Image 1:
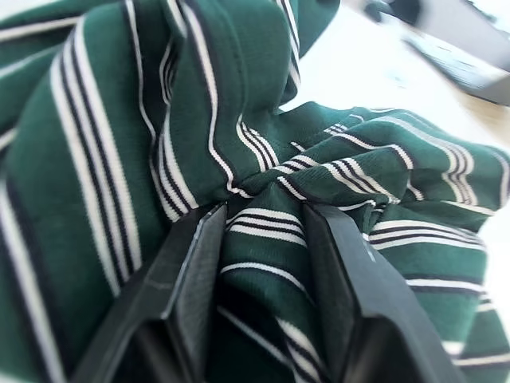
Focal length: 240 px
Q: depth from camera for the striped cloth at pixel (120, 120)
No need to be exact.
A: About 7 centimetres
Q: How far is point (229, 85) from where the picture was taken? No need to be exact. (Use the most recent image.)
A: About 8 centimetres
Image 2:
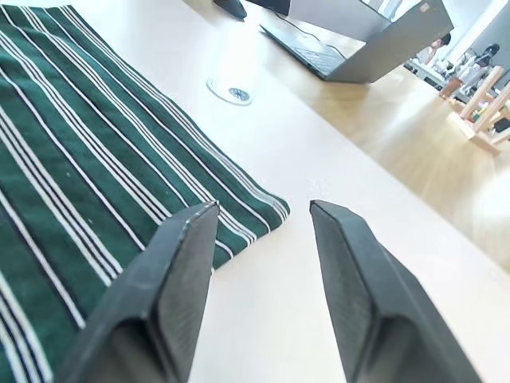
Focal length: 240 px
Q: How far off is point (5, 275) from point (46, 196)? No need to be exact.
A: About 4 centimetres
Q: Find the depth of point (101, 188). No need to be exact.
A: About 15 centimetres
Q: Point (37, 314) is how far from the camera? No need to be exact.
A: About 10 centimetres
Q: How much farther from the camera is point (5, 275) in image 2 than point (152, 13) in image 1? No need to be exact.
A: 4 centimetres
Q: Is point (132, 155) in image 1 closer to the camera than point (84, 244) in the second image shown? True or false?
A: True
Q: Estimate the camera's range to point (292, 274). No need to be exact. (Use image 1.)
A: About 8 centimetres
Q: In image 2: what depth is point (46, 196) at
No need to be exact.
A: About 13 centimetres
